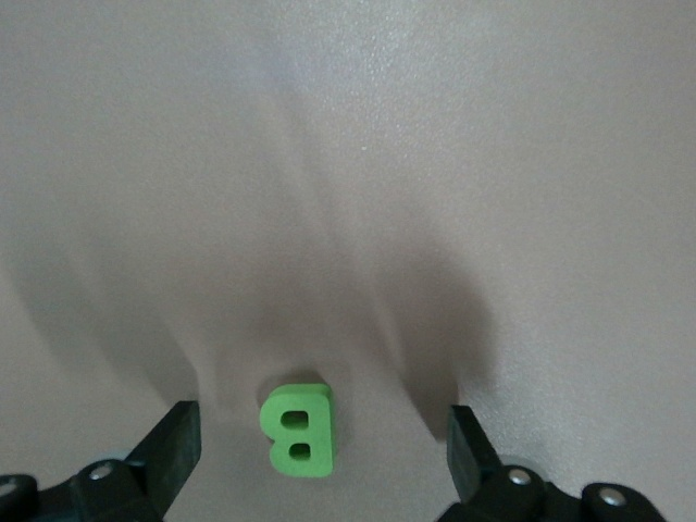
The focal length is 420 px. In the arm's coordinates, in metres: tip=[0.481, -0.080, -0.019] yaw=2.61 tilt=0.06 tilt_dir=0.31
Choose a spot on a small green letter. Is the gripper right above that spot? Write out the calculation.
Small green letter: pixel (296, 418)
Going straight down, the gripper lands at: (324, 425)
Gap right in the image ≈ -0.008 m
Gap up in the image ≈ 0.010 m
Image right, in the arm's axes = (cos(yaw), sin(yaw)) = (cos(2.61), sin(2.61)) = (-0.862, 0.507)
Image up, in the arm's axes = (-sin(yaw), cos(yaw)) = (-0.507, -0.862)
Move = gap right · image right + gap up · image up = -0.008 · (-0.862, 0.507) + 0.010 · (-0.507, -0.862) = (0.002, -0.013) m
Target = tip + move = (0.481, -0.080) + (0.002, -0.013) = (0.483, -0.093) m
Length of the move = √(0.002² + (-0.013)²) = 0.013 m
Lined up (within 0.02 m)? 0.013 < 0.02, so yes
